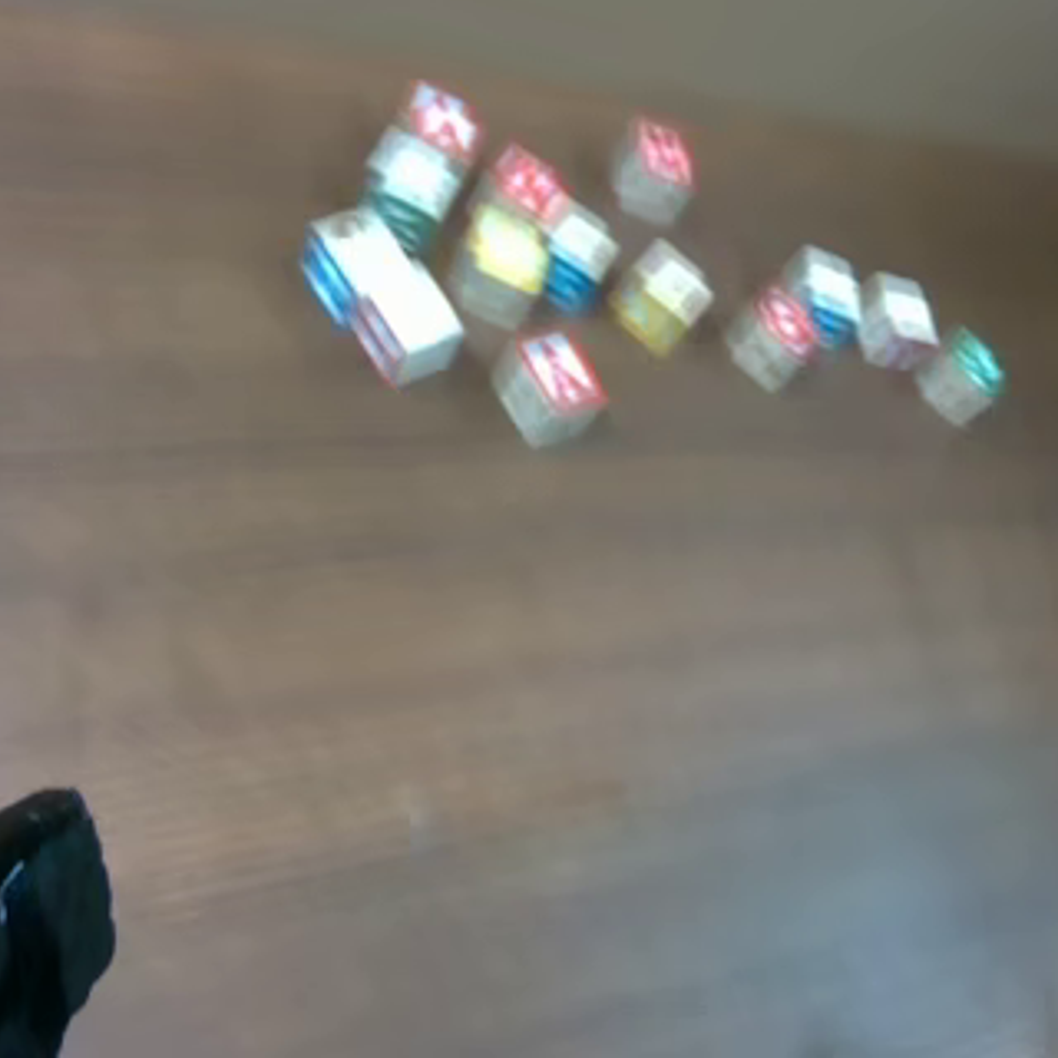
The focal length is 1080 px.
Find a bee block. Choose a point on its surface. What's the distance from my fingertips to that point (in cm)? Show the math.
Where the fingertips would meet: at (615, 846), depth ≈ 9.5 cm
Bee block: at (550, 395), depth ≈ 45.2 cm
Forward = object depth - fingertip depth = 45.2 - 9.5 = 35.7 cm
Right of the fingertips ≈ -3.1 cm
Down from the fingertips ≈ -6.4 cm
Total distance = sqrt(forward^2 + right^2 + down^2) = sqrt(35.7^2 + (-3.1)^2 + (-6.4)^2) = 36.4 cm
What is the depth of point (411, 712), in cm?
39.1
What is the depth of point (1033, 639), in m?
0.55
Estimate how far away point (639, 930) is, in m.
0.39
